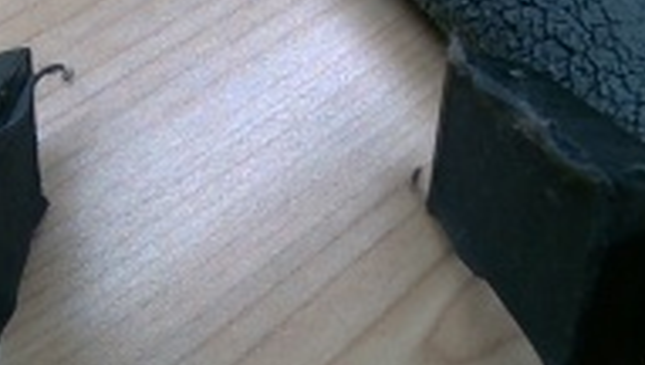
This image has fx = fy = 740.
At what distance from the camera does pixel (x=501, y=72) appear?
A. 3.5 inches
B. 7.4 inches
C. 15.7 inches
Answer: A
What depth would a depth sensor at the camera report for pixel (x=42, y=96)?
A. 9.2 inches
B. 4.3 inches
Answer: B
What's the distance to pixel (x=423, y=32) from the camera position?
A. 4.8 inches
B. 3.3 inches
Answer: A
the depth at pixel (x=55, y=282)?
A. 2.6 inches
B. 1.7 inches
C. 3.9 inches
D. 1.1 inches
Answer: C
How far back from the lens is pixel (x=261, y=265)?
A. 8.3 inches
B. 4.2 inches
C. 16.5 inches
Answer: B
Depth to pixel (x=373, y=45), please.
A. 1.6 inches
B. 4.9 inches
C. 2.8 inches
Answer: B
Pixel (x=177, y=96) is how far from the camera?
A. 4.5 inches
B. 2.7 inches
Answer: A
